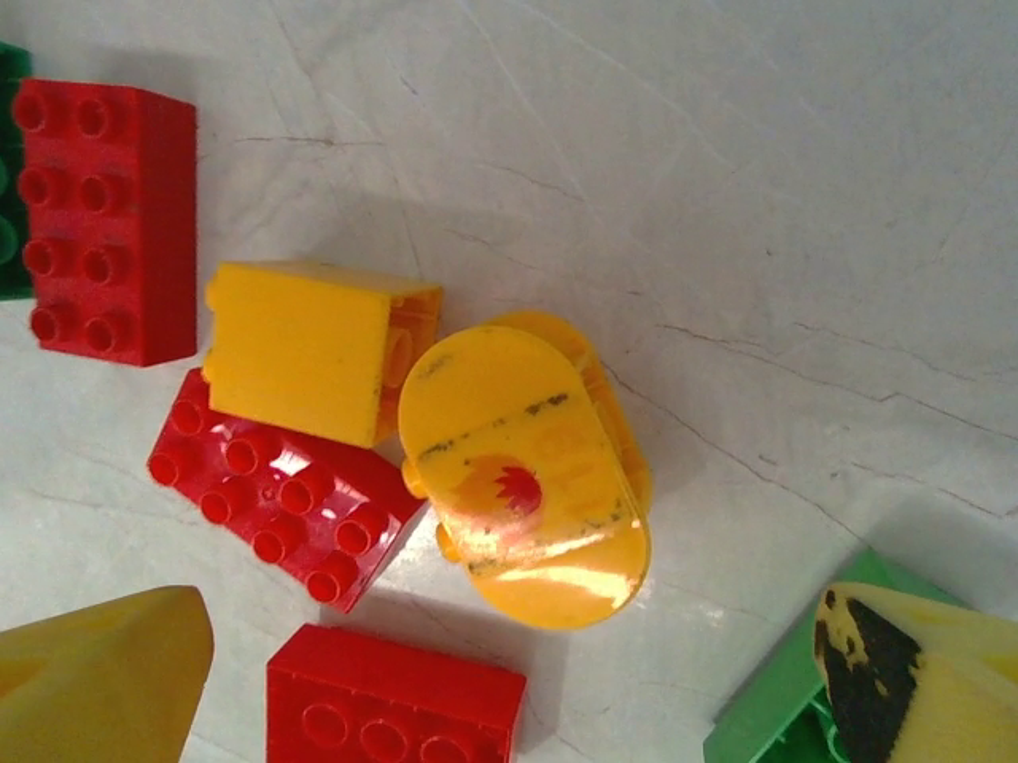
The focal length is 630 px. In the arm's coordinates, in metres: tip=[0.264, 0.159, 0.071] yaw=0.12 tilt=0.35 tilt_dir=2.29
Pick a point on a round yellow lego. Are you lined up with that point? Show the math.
Round yellow lego: pixel (525, 457)
Going straight down, the gripper lands at: (540, 542)
Error right in the image ≈ -0.003 m
Error up in the image ≈ 0.016 m
Image right, in the arm's axes = (cos(yaw), sin(yaw)) = (cos(0.12), sin(0.12)) = (0.993, 0.120)
Image up, in the arm's axes = (-sin(yaw), cos(yaw)) = (-0.120, 0.993)
Move = error right × image right + error up × image up = -0.003 × (0.993, 0.120) + 0.016 × (-0.120, 0.993) = (-0.005, 0.016) m
New position = tip + move = (0.264, 0.159) + (-0.005, 0.016) = (0.259, 0.175) m
Distance to move = √((-0.005)² + 0.016²) = 0.017 m
Lined up (within 0.02 m)? 0.017 < 0.02, so yes
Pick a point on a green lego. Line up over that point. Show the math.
Green lego: pixel (780, 722)
Going straight down, the gripper lands at: (540, 542)
Error right in the image ≈ 0.047 m
Error up in the image ≈ -0.041 m
Image right, in the arm's axes = (cos(yaw), sin(yaw)) = (cos(0.12), sin(0.12)) = (0.993, 0.120)
Image up, in the arm's axes = (-sin(yaw), cos(yaw)) = (-0.120, 0.993)
Move = error right × image right + error up × image up = 0.047 × (0.993, 0.120) + (-0.041) × (-0.120, 0.993) = (0.052, -0.035) m
New position = tip + move = (0.264, 0.159) + (0.052, -0.035) = (0.316, 0.124) m
Distance to move = √(0.052² + (-0.035)²) = 0.063 m
Lined up before the move (within 0.02 m)? 0.063 ≥ 0.02, so no
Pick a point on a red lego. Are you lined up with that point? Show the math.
Red lego: pixel (112, 150)
Going straight down, the gripper lands at: (540, 542)
Error right in the image ≈ -0.099 m
Error up in the image ≈ 0.079 m
Image right, in the arm's axes = (cos(yaw), sin(yaw)) = (cos(0.12), sin(0.12)) = (0.993, 0.120)
Image up, in the arm's axes = (-sin(yaw), cos(yaw)) = (-0.120, 0.993)
Move = error right × image right + error up × image up = -0.099 × (0.993, 0.120) + 0.079 × (-0.120, 0.993) = (-0.108, 0.067) m
New position = tip + move = (0.264, 0.159) + (-0.108, 0.067) = (0.156, 0.226) m
Distance to move = √((-0.108)² + 0.067²) = 0.127 m
Lined up (within 0.02 m)? 0.127 ≥ 0.02, so no
